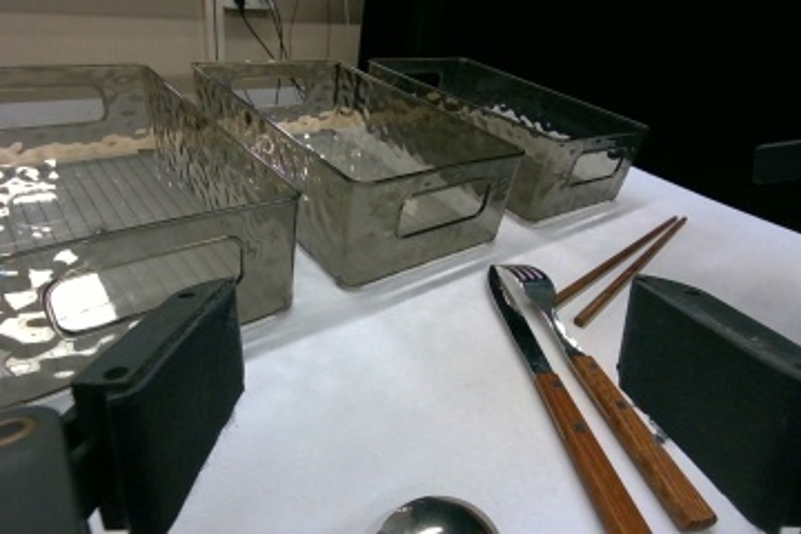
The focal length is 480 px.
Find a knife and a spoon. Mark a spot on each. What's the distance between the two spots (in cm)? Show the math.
Knife: pixel (599, 481), depth ~ 21.1 cm
Spoon: pixel (430, 515), depth ~ 19.5 cm
Difference in the image plane ~ 7.6 cm
Depth difference = 21.1 - 19.5 = 1.6 cm
Total distance = sqrt(difference in the image plane**2 + depth difference**2) = sqrt(7.6**2 + 1.6**2) = 7.8 cm
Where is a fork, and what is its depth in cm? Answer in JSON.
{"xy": [686, 506], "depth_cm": 20.6}
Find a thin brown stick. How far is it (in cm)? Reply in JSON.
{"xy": [608, 294], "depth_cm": 34.4}
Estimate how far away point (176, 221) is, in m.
0.210
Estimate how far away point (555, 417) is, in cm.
24.2
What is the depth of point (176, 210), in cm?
35.8
